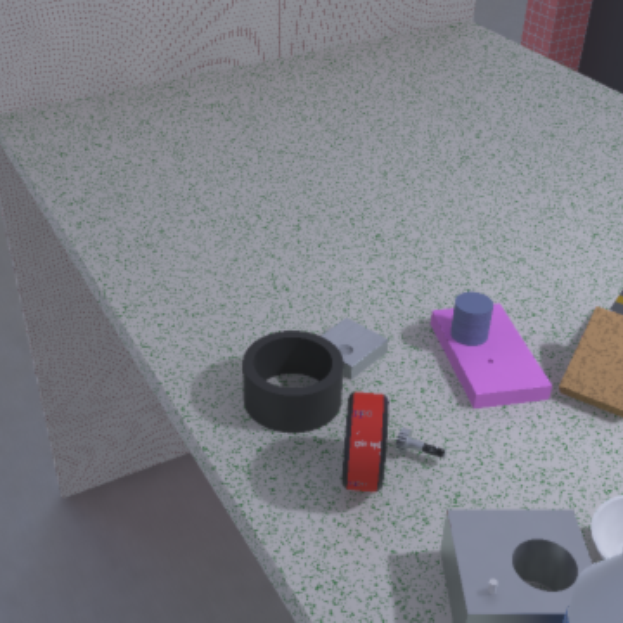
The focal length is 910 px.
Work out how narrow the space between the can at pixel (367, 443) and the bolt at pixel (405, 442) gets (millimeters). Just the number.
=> 10
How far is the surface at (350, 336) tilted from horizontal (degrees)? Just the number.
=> 2
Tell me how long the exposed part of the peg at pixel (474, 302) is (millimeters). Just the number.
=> 41
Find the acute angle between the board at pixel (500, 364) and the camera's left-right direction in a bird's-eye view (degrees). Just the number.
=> 78
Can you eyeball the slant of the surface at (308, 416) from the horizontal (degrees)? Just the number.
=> 90
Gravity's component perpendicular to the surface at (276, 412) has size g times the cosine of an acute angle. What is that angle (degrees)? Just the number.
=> 90
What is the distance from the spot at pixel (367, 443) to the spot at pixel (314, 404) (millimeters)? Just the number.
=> 105
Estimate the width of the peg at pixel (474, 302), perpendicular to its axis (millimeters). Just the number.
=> 39
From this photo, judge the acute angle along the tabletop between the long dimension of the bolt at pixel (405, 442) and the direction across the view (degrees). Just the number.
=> 23
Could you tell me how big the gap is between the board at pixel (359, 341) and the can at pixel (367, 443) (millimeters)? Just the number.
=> 89
